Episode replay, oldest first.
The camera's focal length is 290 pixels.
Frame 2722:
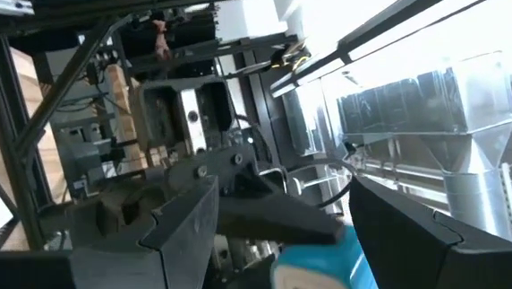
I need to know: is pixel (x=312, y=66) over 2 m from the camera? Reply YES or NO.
YES
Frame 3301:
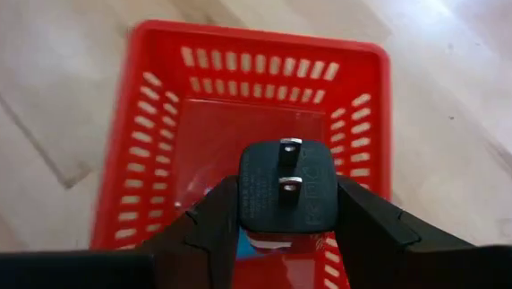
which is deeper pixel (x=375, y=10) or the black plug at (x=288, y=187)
pixel (x=375, y=10)
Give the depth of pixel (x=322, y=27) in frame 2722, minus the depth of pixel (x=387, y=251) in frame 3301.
2.97 m
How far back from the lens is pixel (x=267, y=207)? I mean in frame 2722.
0.12 m
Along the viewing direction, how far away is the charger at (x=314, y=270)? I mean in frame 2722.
0.09 m
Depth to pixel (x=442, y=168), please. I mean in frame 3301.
0.18 m
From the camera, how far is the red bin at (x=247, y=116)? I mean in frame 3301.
0.18 m
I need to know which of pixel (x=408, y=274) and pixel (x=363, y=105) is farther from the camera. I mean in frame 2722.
pixel (x=363, y=105)
